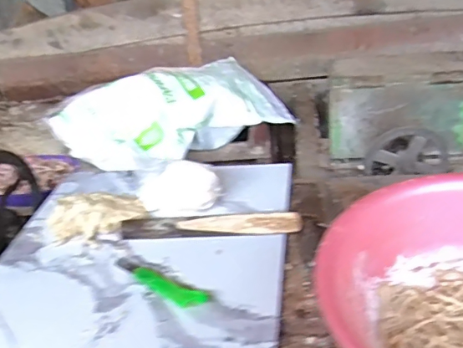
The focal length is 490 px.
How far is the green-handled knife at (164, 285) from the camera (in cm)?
75.3
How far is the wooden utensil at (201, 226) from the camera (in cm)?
82.5
